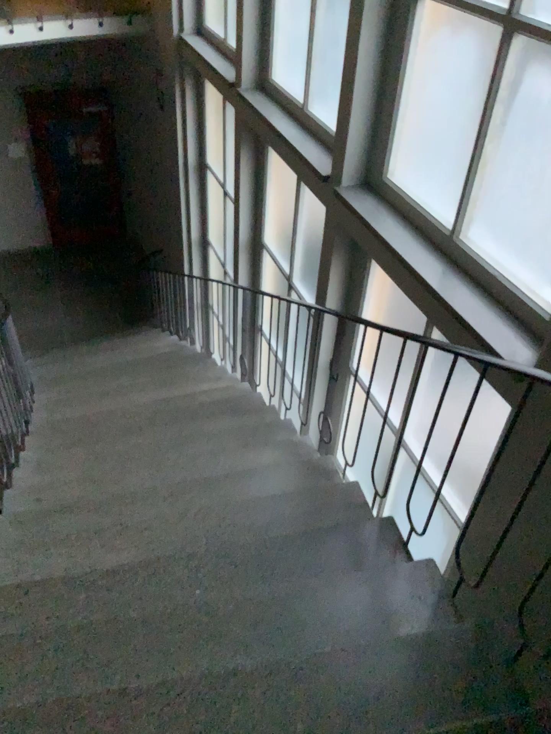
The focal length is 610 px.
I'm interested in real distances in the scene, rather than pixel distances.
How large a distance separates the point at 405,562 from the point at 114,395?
3031 millimetres

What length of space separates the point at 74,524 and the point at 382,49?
2.52 meters

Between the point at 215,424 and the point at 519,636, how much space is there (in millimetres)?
2276

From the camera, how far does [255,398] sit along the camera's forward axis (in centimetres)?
446

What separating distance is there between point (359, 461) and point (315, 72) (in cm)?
223

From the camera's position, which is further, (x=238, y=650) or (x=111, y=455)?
(x=111, y=455)

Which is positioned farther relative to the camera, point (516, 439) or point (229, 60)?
point (229, 60)

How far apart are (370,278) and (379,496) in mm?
1393

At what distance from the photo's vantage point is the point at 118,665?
5.67 ft

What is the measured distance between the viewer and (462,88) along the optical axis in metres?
2.35

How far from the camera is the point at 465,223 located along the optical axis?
2500mm

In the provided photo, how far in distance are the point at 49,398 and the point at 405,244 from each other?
10.2ft

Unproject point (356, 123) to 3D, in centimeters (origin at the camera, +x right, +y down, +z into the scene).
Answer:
(40, -117, 304)

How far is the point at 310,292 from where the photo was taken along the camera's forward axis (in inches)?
144

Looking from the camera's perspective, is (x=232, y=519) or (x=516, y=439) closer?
(x=516, y=439)

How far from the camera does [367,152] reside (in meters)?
3.06

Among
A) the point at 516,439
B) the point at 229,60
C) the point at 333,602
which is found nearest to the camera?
the point at 333,602

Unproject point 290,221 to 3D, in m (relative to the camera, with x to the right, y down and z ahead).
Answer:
(0.11, -0.95, 4.19)

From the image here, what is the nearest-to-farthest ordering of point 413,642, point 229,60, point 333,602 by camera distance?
point 413,642
point 333,602
point 229,60

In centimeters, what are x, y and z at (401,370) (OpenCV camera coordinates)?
(62, 5, 298)

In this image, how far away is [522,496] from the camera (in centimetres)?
221

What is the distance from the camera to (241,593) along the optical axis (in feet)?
6.64

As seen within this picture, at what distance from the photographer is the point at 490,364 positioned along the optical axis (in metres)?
2.09
